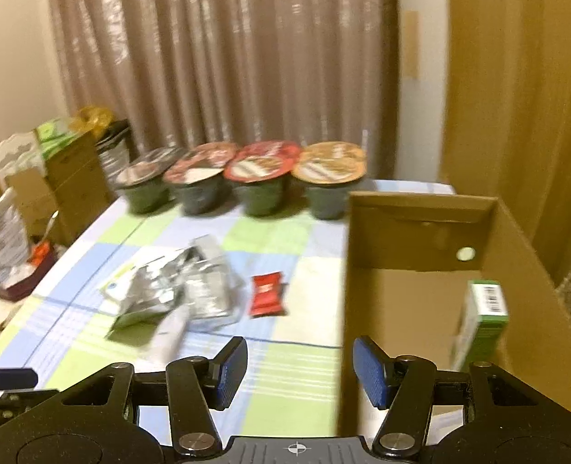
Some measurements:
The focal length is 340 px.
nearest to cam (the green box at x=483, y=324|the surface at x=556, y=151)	green box at x=483, y=324
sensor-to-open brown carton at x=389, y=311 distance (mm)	430
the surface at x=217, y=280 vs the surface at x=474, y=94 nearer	surface at x=217, y=280
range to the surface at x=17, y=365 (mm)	387
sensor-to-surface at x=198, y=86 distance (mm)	1450
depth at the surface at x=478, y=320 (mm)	264
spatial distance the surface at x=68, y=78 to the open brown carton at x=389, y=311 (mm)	2008
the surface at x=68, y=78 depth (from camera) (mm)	1521
